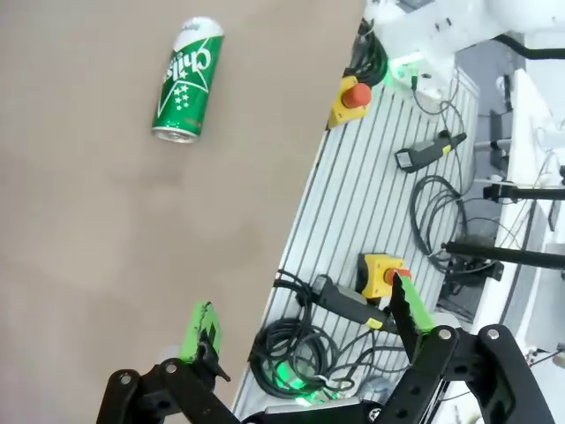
- the spot at (42, 380) ↔ the green can seen at (187, 80) distance: 0.384 m
- range delta the spot at (450, 147) minus the green can seen at (187, 80): 0.397 m
- direct distance the spot at (147, 200)–the spot at (448, 399): 0.759 m
- the spot at (226, 193) depth (from camera): 0.362 m
- 3D distance between the spot at (226, 193) and the spot at (348, 79): 0.322 m
